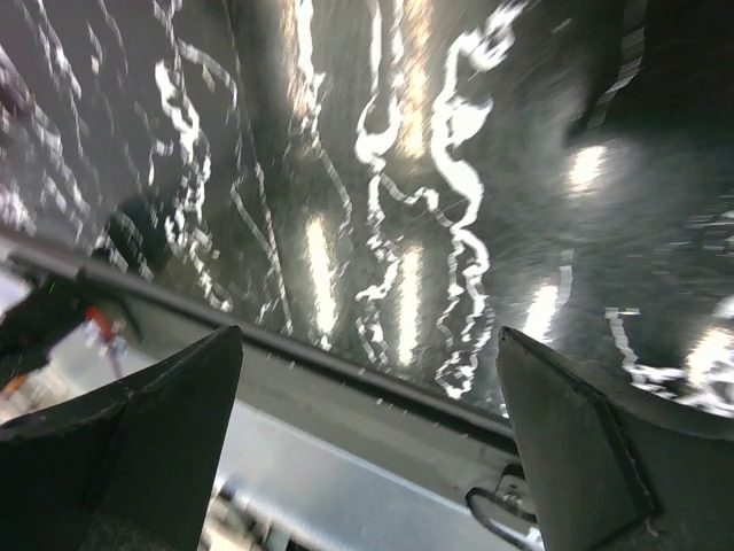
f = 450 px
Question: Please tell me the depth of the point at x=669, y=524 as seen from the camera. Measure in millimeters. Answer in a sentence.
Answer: The estimated depth of the point at x=669, y=524 from the camera is 66 millimeters.

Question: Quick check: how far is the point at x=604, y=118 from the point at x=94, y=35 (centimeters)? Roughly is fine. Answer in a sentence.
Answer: Measured point to point, the point at x=604, y=118 and the point at x=94, y=35 are 27 centimeters apart.

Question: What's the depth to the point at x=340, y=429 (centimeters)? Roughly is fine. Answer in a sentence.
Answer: The camera sees the point at x=340, y=429 at a depth of 43 centimeters.

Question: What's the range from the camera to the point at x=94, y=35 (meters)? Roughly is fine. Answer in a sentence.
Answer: Looking through the camera, the point at x=94, y=35 is about 0.26 meters away.

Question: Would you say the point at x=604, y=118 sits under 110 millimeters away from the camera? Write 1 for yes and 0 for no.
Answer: 0

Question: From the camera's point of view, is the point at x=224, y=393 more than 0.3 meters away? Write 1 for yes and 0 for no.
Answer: 0

